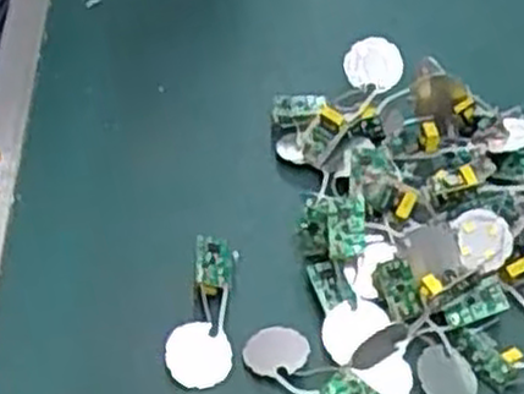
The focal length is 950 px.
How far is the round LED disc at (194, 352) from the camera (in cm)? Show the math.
Endpoints: (163, 355), (233, 355)
Physical span ≈ 2.7 cm
Span in pixels = 233 - 163 = 70 px
Distance = focal length * physical span / span in pixels = 950 * 2.7 / 70 = 36.6 cm
